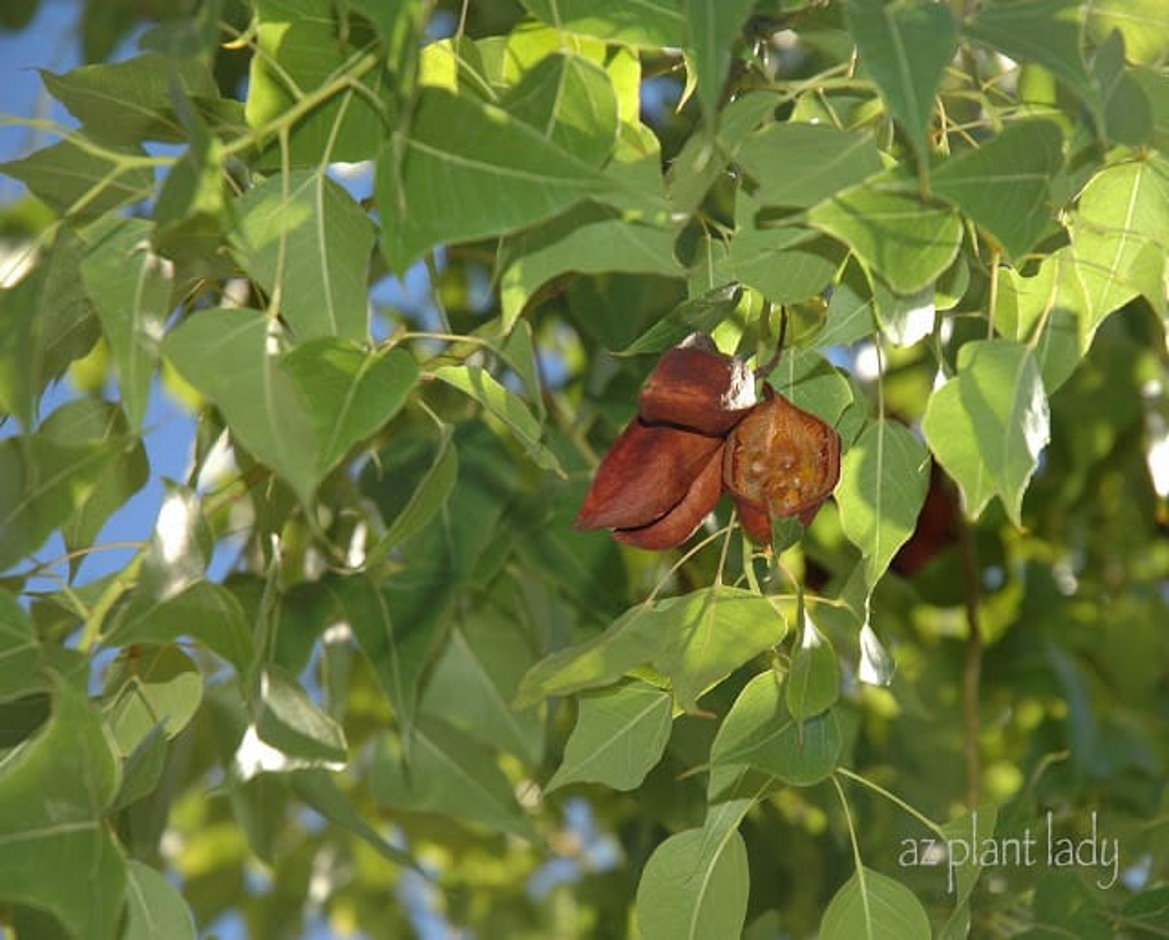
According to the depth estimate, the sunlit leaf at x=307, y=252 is 0.481m from the camera.
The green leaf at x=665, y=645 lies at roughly 0.499m from the camera.
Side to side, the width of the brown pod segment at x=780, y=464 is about 0.023m.
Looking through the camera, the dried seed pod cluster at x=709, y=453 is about 0.516m away.
